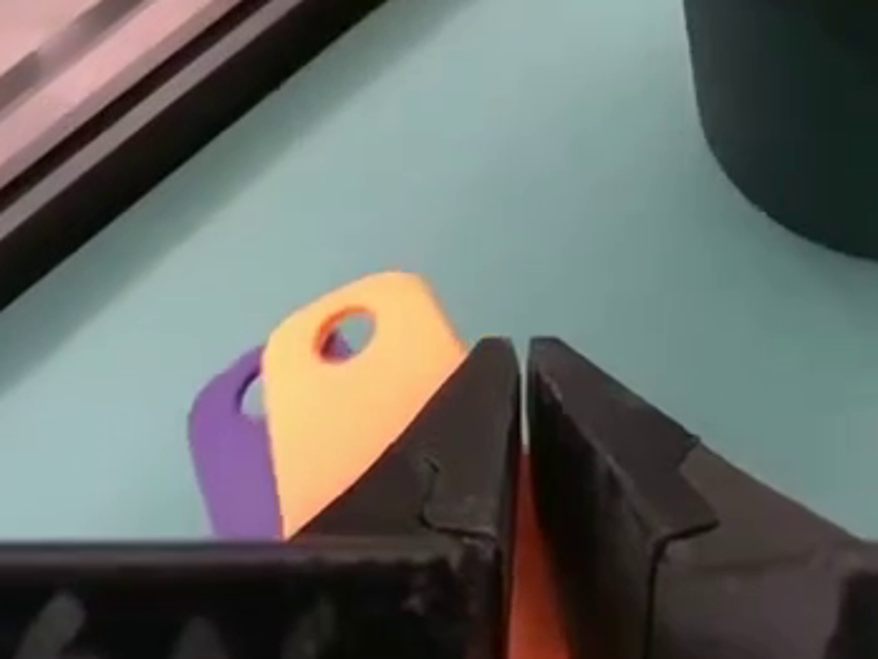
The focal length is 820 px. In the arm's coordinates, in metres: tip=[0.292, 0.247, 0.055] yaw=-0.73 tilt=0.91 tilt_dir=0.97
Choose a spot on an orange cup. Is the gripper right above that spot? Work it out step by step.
Orange cup: at (349, 395)
Where the gripper would land: (548, 478)
Gap right in the picture ≈ -0.025 m
Gap up in the picture ≈ -0.001 m
Picture right, in the arm's axes = (cos(yaw), sin(yaw)) = (cos(-0.73), sin(-0.73)) = (0.745, -0.667)
Picture up, in the arm's axes = (-sin(yaw), cos(yaw)) = (0.667, 0.745)
Move = gap right × picture right + gap up × picture up = -0.025 × (0.745, -0.667) + (-0.001) × (0.667, 0.745) = (-0.019, 0.016) m
Target = tip + move = (0.292, 0.247) + (-0.019, 0.016) = (0.273, 0.263) m
Distance to move = √((-0.019)² + 0.016²) = 0.025 m
Lined up (within 0.02 m)? 0.025 ≥ 0.02, so no
